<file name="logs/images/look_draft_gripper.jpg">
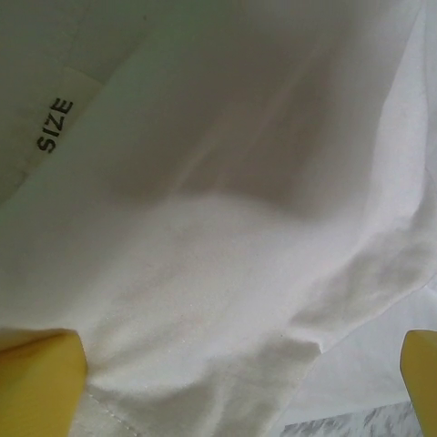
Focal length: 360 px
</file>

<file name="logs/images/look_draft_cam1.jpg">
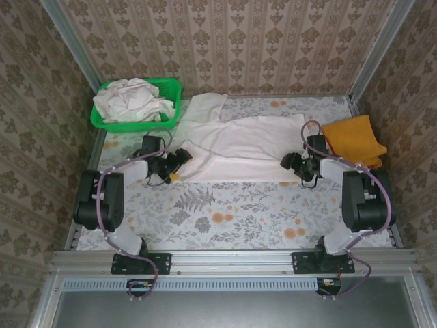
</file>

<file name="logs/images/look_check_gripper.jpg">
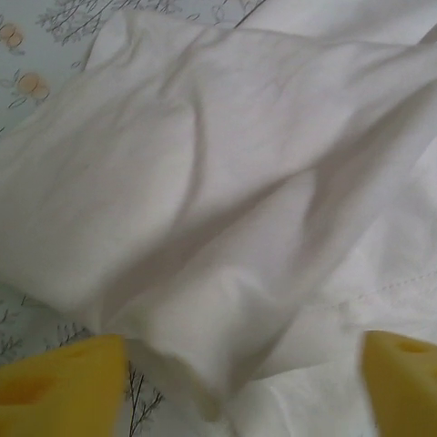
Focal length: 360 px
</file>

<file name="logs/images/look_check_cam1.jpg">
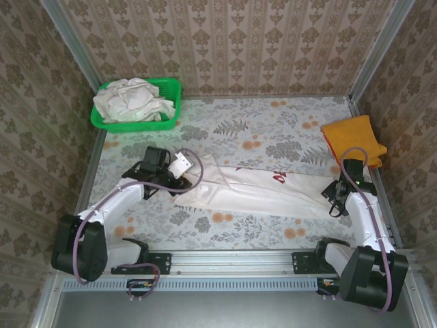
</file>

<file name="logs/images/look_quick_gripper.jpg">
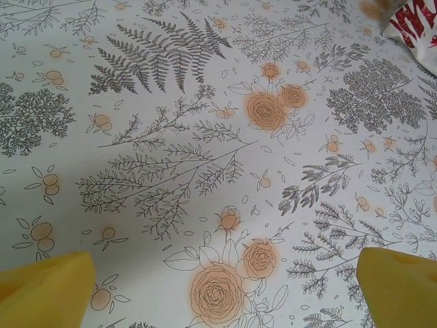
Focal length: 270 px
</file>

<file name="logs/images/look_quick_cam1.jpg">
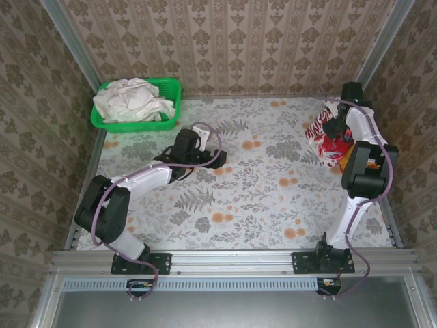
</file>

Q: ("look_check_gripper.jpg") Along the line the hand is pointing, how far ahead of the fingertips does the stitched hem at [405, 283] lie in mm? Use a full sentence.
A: Along where the gripper points, the separation between its tips and the stitched hem at [405, 283] is 62 mm.
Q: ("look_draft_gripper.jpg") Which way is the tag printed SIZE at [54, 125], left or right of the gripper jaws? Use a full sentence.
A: To reach the tag printed SIZE at [54, 125], the hand has to go left.
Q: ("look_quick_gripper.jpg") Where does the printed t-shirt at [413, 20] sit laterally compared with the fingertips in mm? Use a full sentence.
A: Laterally, the printed t-shirt at [413, 20] lies away from the gripper tips by 264 mm right.
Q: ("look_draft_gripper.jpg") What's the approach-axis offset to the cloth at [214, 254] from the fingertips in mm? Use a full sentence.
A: The approach depth from the fingertips to the cloth at [214, 254] is about 25 mm.
